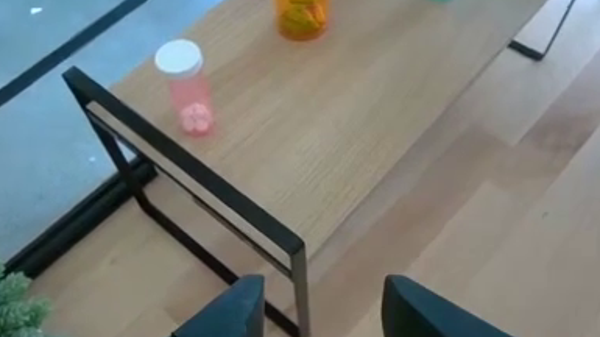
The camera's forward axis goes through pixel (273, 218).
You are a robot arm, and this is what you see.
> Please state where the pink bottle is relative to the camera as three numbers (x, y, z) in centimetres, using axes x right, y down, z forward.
(-5.4, -9.2, 28.7)
